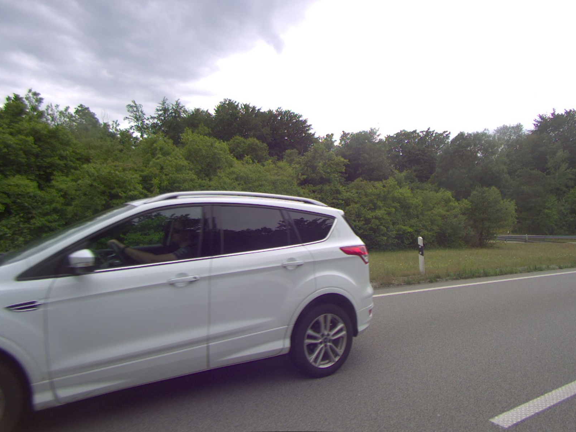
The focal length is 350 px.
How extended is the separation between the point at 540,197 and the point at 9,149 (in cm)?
5545

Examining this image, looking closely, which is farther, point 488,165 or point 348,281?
point 488,165

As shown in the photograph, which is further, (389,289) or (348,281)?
(389,289)

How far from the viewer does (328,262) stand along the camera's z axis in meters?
3.44

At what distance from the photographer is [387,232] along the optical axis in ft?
12.5

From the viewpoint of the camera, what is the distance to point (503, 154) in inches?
2452

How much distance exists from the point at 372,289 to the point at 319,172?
20.3m

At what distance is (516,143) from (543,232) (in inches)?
828

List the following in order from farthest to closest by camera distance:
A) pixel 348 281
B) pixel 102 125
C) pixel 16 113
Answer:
pixel 102 125 > pixel 16 113 > pixel 348 281

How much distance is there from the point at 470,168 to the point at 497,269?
1951 inches

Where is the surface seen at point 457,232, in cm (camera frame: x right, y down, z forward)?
(1265, 118, 2628)

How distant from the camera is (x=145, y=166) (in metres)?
16.0

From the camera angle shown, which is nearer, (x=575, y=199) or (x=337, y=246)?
(x=337, y=246)

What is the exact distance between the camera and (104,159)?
1560cm

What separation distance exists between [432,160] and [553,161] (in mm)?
19450

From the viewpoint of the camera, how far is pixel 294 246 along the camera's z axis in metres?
3.78

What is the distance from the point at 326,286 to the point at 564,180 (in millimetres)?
68501

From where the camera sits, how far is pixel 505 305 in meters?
6.28

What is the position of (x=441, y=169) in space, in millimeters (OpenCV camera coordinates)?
(24689, -7277, 56597)

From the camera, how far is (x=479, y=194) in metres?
29.3

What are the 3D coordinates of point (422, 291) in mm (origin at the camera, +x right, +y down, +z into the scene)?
(1574, 854, 4119)

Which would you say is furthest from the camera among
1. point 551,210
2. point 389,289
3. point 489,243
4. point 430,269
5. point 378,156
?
point 378,156

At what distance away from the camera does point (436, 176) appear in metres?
57.6
